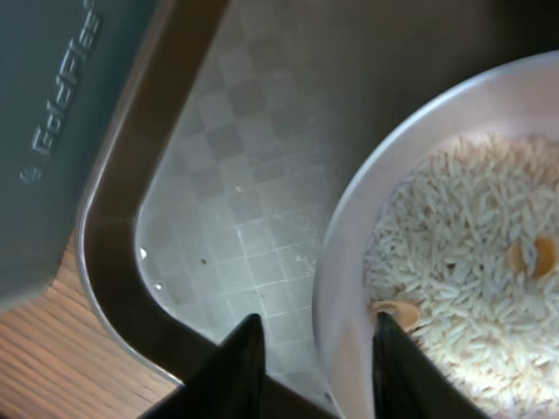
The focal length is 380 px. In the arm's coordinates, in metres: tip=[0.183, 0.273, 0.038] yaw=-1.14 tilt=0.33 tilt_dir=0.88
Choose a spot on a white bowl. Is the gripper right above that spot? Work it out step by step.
White bowl: at (347, 290)
Where the gripper would land: (319, 329)
Error right in the image ≈ 0.006 m
Error up in the image ≈ 0.007 m
Image right, in the arm's axes = (cos(yaw), sin(yaw)) = (cos(-1.14), sin(-1.14)) = (0.418, -0.909)
Image up, in the arm's axes = (-sin(yaw), cos(yaw)) = (0.909, 0.418)
Move = error right × image right + error up × image up = 0.006 × (0.418, -0.909) + 0.007 × (0.909, 0.418) = (0.009, -0.003) m
Goal = tip + move = (0.183, 0.273) + (0.009, -0.003) = (0.192, 0.270) m
Length of the move = √(0.009² + (-0.003)²) = 0.009 m
Lined up (within 0.02 m)? 0.009 < 0.02, so yes
